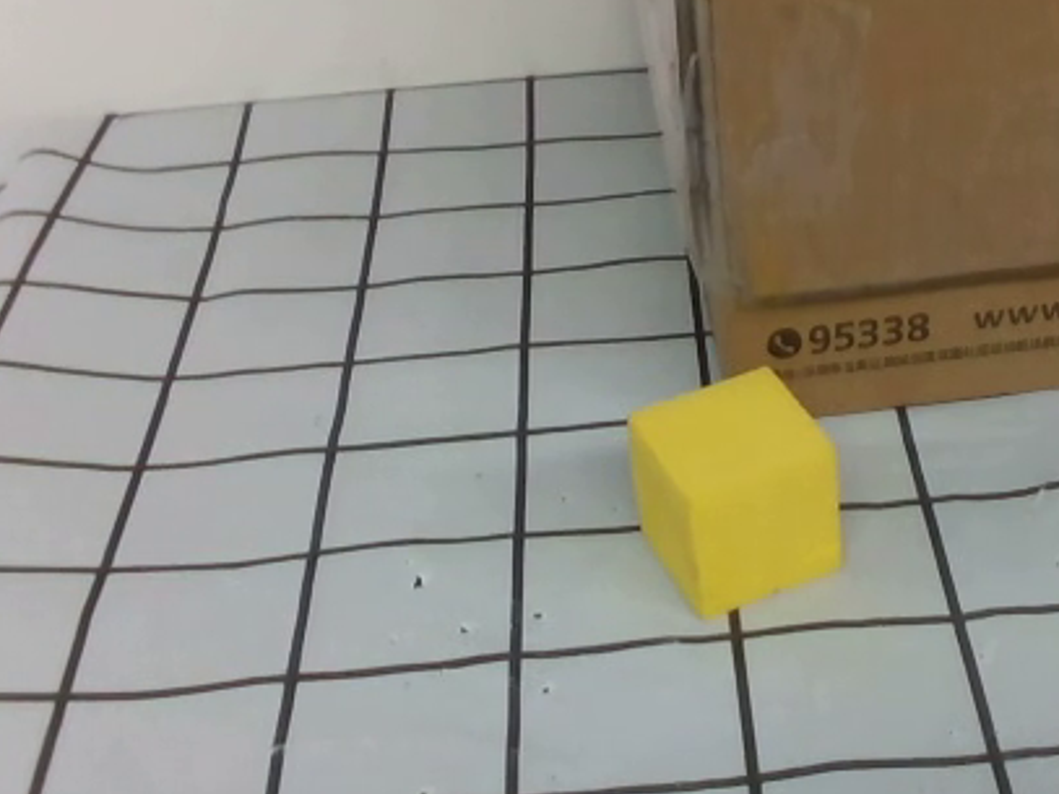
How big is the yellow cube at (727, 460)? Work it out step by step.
True size ≈ 4.9 cm
Edges: (703, 389), (774, 591)
Size in the image = √((774 − 703)² + (591 − 389)²) = 214 px
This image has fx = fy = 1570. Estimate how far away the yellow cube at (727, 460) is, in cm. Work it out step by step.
Depth = focal length × true size / size in the image = 1570 × 4.9 / 214 = 35.9 cm
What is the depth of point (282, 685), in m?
0.349
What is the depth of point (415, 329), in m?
0.456
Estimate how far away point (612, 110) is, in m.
0.553
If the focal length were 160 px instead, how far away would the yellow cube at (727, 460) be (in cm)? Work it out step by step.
Depth = focal length × true size / size in the image = 160 × 4.9 / 214 = 3.7 cm
